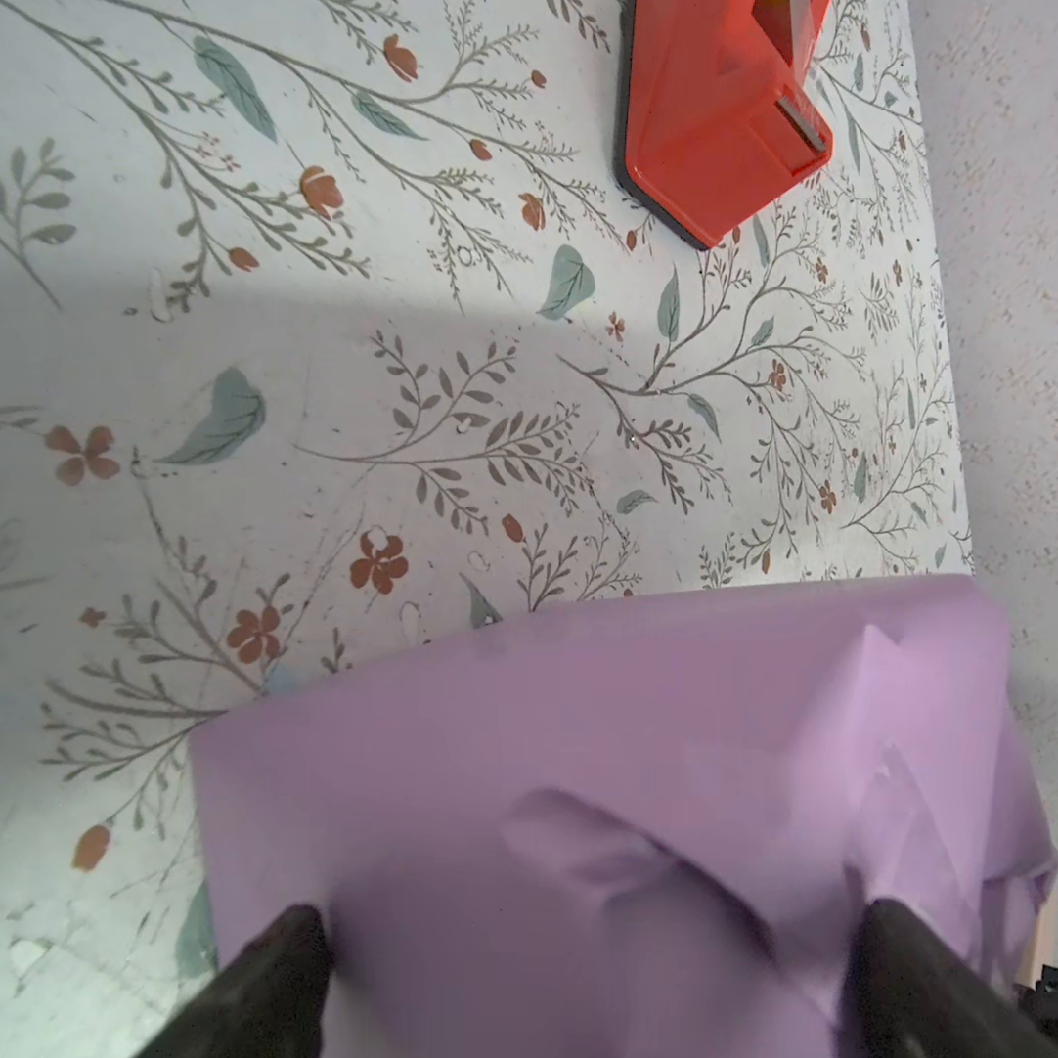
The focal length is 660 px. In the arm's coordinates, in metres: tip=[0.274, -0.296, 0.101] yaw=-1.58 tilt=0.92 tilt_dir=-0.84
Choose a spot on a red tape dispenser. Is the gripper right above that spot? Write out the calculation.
Red tape dispenser: at (722, 122)
Spot straight below the gripper: (608, 934)
Error right in the image ≈ 0.116 m
Error up in the image ≈ 0.214 m
Image right, in the arm's axes = (cos(yaw), sin(yaw)) = (cos(-1.58), sin(-1.58)) = (-0.009, -1.000)
Image up, in the arm's axes = (-sin(yaw), cos(yaw)) = (1.000, -0.009)
Move = error right · image right + error up · image up = 0.116 · (-0.009, -1.000) + 0.214 · (1.000, -0.009) = (0.213, -0.118) m
New position = tip + move = (0.274, -0.296) + (0.213, -0.118) = (0.487, -0.414) m
Distance to move = √(0.213² + (-0.118)²) = 0.244 m
Lined up (within 0.02 m)? 0.244 ≥ 0.02, so no
